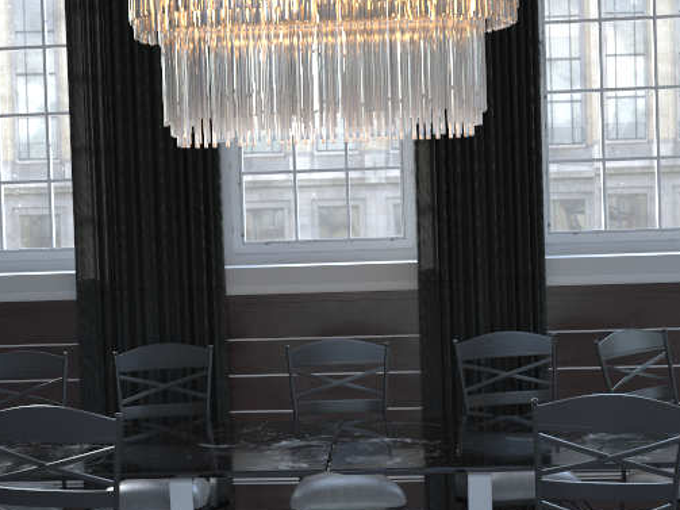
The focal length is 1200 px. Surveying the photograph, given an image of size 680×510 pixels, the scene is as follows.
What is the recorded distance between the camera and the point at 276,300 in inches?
226

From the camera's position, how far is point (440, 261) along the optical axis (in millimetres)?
5640

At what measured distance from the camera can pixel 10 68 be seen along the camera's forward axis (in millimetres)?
6160

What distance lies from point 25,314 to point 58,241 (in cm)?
51

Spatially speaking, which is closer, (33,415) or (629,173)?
(33,415)

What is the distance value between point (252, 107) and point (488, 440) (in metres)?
1.31

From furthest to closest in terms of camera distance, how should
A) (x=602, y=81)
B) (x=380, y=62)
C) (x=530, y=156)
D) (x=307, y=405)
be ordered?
(x=602, y=81), (x=530, y=156), (x=307, y=405), (x=380, y=62)

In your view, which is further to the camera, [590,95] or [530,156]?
[590,95]

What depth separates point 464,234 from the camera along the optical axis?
5.63 m

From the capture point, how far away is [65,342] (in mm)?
5820

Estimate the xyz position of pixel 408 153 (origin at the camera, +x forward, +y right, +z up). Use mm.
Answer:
(6012, 344, 508)

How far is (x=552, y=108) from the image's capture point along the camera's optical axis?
5.99m

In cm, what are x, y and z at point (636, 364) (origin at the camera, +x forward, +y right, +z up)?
(565, 139, -51)

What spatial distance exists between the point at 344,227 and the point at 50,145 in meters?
1.58

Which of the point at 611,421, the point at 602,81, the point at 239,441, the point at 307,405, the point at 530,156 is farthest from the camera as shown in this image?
the point at 602,81

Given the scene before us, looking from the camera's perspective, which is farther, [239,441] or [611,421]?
[239,441]

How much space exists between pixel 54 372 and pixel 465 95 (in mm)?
1985

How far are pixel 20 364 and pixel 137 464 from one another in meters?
1.22

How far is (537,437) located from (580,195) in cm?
304

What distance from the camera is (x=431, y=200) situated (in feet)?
18.5

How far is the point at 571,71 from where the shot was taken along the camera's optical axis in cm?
598

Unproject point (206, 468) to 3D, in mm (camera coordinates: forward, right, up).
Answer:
(3565, -400, -637)

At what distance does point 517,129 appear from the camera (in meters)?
5.56
